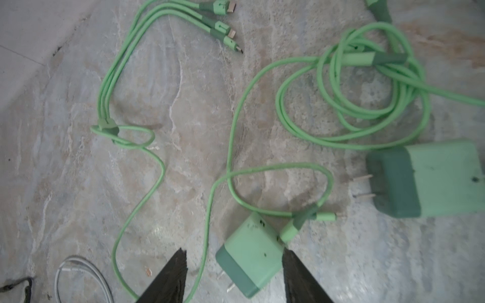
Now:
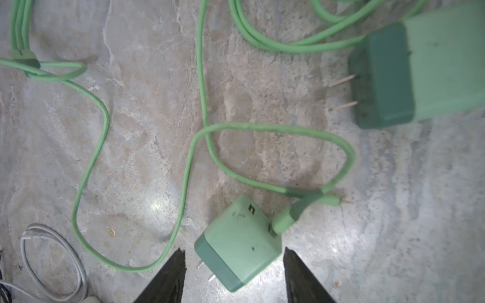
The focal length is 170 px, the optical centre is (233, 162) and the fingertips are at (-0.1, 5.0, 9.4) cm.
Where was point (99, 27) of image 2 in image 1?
[167, 105]
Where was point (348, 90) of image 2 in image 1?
[368, 184]
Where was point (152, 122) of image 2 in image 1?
[201, 181]
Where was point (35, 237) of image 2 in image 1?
[74, 269]
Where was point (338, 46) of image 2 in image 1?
[358, 148]
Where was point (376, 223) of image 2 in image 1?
[395, 291]
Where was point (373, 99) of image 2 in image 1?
[388, 193]
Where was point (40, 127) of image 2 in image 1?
[99, 172]
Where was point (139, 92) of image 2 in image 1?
[193, 156]
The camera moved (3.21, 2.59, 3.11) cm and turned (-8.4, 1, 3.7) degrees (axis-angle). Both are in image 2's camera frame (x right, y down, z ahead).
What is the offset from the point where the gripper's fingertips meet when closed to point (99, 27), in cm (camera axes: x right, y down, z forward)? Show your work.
Match in image 1: (167, 105)
Lens distortion: small
Without the rotation = (167, 105) rotated by (8.4, -1, -3.7) degrees = (155, 80)
Parallax in x = 155 − 99 = 56 px
Pixels from centre = 155 − 233 = -78 px
Depth = (focal length × move right − pixels from centre × move ahead) ÷ parallax = (170 × 3.21 − (-78) × 3.11) ÷ 56 = (545.7 − (-242.58)) ÷ 56 = 788.28 ÷ 56 = 14.1 cm
Right of the camera ≈ -11.1 cm
Down from the camera ≈ -10.5 cm
Offset = (right, down, depth) − fingertips = (-11.1, -10.5, 14.1) − (-0.1, 5.0, 9.4) = (-11.0, -15.5, 4.7) cm
Between the fingers? no
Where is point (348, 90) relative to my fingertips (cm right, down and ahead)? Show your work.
Match in image 1: (368, 184)
Lens distortion: small, but non-square pixels can throw off triangulation
Estimated depth ≈ 10.3 cm
Right of the camera ≈ 7.0 cm
Down from the camera ≈ -4.1 cm
Offset = (right, down, depth) − fingertips = (7.0, -4.1, 10.3) − (-0.1, 5.0, 9.4) = (7.1, -9.1, 0.9) cm
Between the fingers? no
